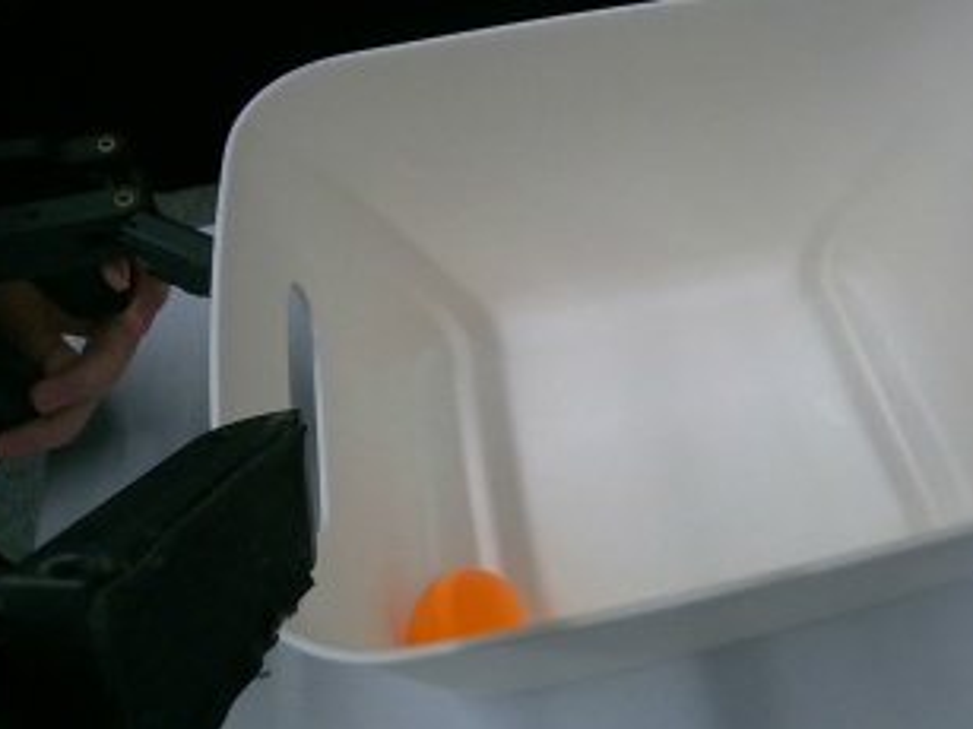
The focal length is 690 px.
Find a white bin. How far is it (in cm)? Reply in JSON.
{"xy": [641, 232], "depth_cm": 30.8}
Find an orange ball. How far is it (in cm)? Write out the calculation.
Location: (470, 603)
Edges: (414, 611), (514, 593)
Span in pixels = √((514 - 414)² + (611 - 593)²) = 102 px
True span ≈ 3.8 cm
Depth = focal length · true span / span in pixels = 690 · 3.8 / 102 = 25.7 cm
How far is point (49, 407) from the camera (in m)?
0.24
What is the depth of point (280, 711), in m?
0.26
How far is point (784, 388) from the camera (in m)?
0.32
